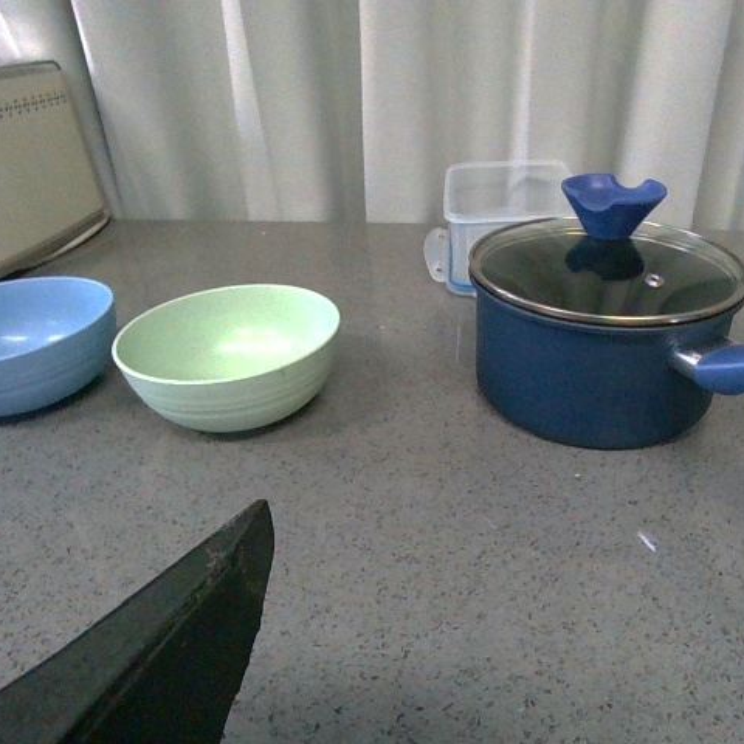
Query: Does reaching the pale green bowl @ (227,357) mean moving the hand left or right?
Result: left
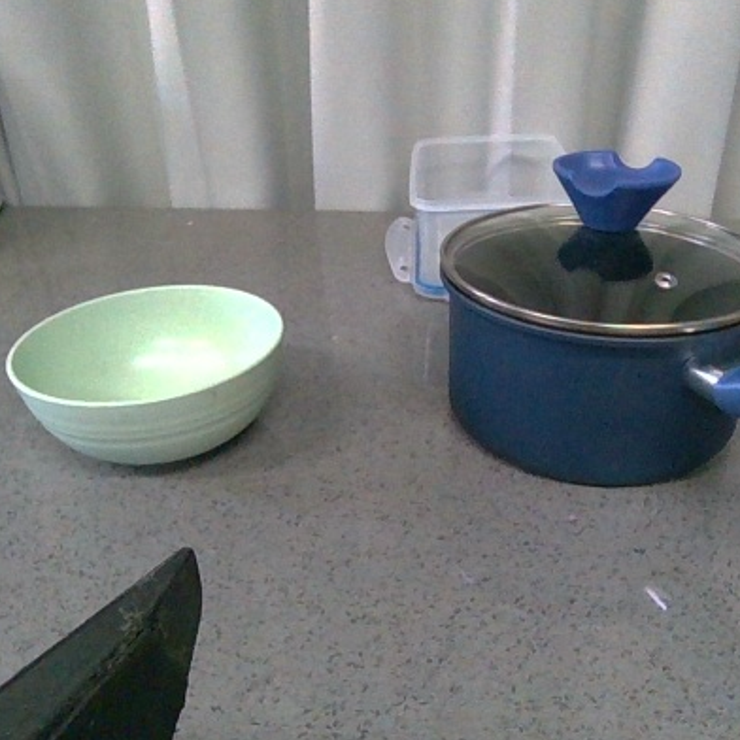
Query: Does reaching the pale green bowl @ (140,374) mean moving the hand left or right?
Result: left
